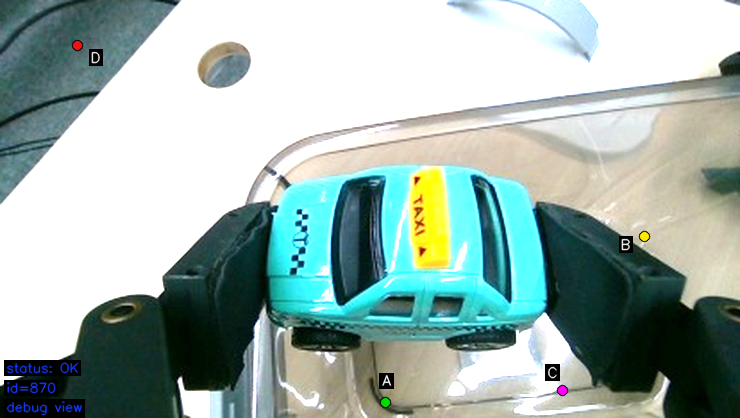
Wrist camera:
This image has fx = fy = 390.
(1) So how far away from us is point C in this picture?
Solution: 243 millimetres
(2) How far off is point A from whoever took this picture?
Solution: 249 millimetres
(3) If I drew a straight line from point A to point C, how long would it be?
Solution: 112 millimetres
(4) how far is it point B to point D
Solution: 1536 millimetres
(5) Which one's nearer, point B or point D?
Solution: point B
